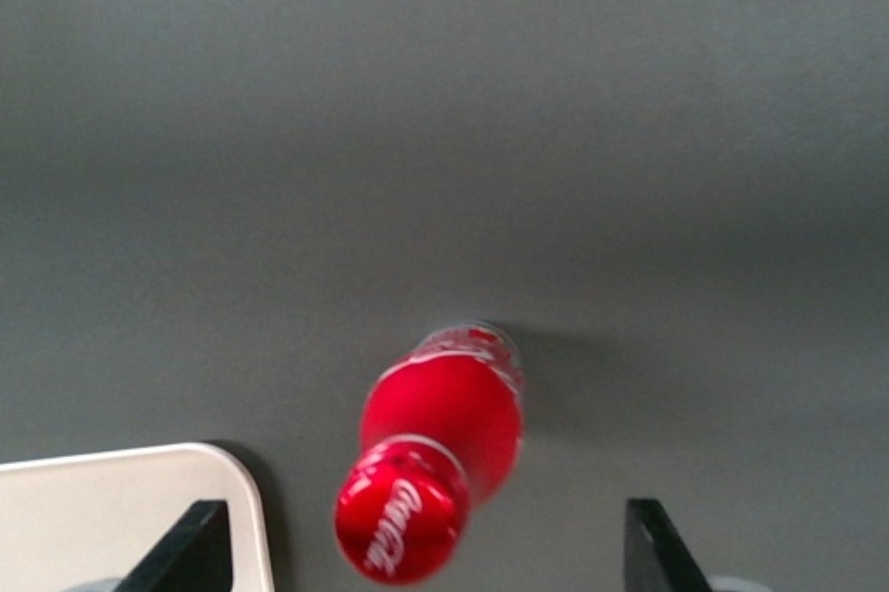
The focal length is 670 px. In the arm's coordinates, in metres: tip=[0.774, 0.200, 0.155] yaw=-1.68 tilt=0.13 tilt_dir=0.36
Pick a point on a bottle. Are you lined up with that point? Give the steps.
Bottle: at (441, 415)
Spot straight below the gripper: (420, 512)
Error right in the image ≈ 0.004 m
Error up in the image ≈ 0.021 m
Image right, in the arm's axes = (cos(yaw), sin(yaw)) = (cos(-1.68), sin(-1.68)) = (-0.109, -0.994)
Image up, in the arm's axes = (-sin(yaw), cos(yaw)) = (0.994, -0.109)
Move = error right × image right + error up × image up = 0.004 × (-0.109, -0.994) + 0.021 × (0.994, -0.109) = (0.020, -0.006) m
New position = tip + move = (0.774, 0.200) + (0.020, -0.006) = (0.794, 0.194) m
Length of the move = √(0.020² + (-0.006)²) = 0.021 m
Lined up (within 0.02 m)? 0.021 ≥ 0.02, so no
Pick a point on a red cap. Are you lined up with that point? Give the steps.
Red cap: at (403, 507)
Spot straight below the gripper: (420, 512)
Error right in the image ≈ 0.000 m
Error up in the image ≈ 0.010 m
Image right, in the arm's axes = (cos(yaw), sin(yaw)) = (cos(-1.68), sin(-1.68)) = (-0.109, -0.994)
Image up, in the arm's axes = (-sin(yaw), cos(yaw)) = (0.994, -0.109)
Move = error right × image right + error up × image up = 0.000 × (-0.109, -0.994) + 0.010 × (0.994, -0.109) = (0.010, -0.001) m
New position = tip + move = (0.774, 0.200) + (0.010, -0.001) = (0.784, 0.199) m
Length of the move = √(0.010² + (-0.001)²) = 0.010 m
Lined up (within 0.02 m)? 0.010 < 0.02, so yes
